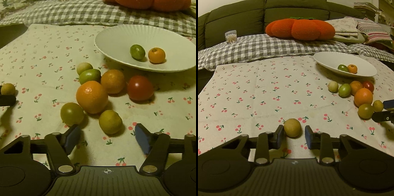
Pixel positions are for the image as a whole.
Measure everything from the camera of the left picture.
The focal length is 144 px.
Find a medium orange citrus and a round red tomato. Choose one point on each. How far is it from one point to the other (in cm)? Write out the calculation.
Medium orange citrus: at (113, 81), depth ≈ 19.8 cm
Round red tomato: at (140, 88), depth ≈ 18.8 cm
Offset in the image plane ≈ 3.7 cm
Depth offset = 19.8 - 18.8 = 1.0 cm
Straight-line distance = √(offset in the image plane² + depth offset²) = √(3.7² + 1.0²) = 3.8 cm
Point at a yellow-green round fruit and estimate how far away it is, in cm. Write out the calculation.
Position in the image: (110, 121)
Edge pixels: (105, 110), (116, 133)
Size in pixels = √((116 - 105)² + (133 - 110)²) = 25 px
Physical size ≈ 2.9 cm
Depth = focal length × physical size / size in pixels = 144 × 2.9 / 25 = 16.7 cm
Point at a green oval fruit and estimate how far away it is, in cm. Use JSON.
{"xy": [90, 76], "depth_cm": 21.0}
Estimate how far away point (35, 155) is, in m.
0.131
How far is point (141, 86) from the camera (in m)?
0.188
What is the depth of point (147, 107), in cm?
19.0
